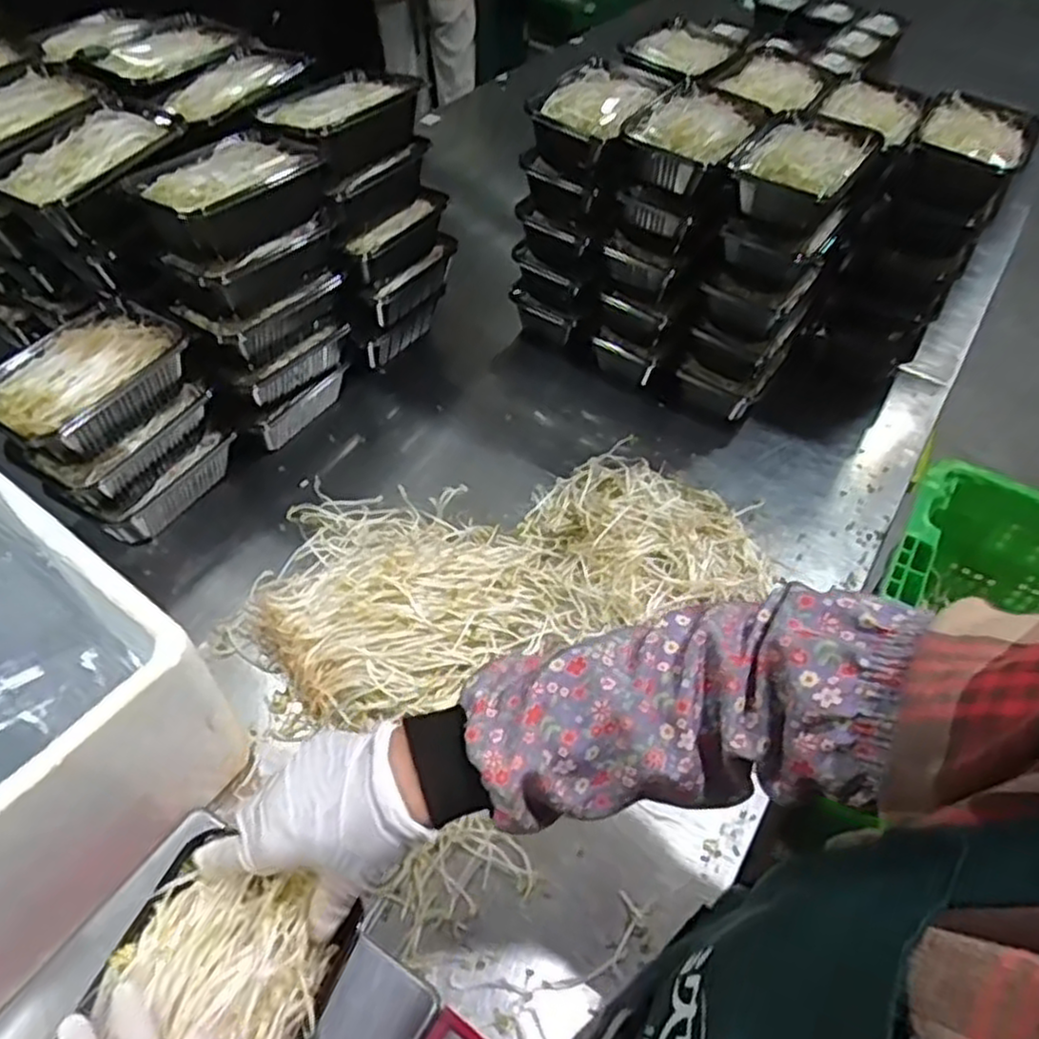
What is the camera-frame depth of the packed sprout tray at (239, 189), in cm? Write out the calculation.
Opposite edges: (155, 230), (324, 163)
Physical span across the line of sight ≈ 18.2 cm
Span in the image = √((324 − 155)² + (230 − 163)²) = 182 px
Focal length ≈ 760 px
Depth = focal length × physical span ÷ span in the image = 760 × 18.2 ÷ 182 = 76.0 cm
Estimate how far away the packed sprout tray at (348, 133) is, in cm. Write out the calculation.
Opposite edges: (277, 137), (418, 83)
Physical span across the line of sight ≈ 16.9 cm
Span in the image = √((418 − 277)² + (137 − 83)²) = 151 px
Depth = focal length × physical span ÷ span in the image = 760 × 16.9 ÷ 151 = 85.1 cm
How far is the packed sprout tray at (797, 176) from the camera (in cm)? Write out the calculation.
Opposite edges: (731, 164), (874, 164)
Physical span across the line of sight ≈ 15.6 cm
Span in the image = 874 − 731 = 143 px
Depth = focal length × physical span ÷ span in the image = 760 × 15.6 ÷ 143 = 82.9 cm
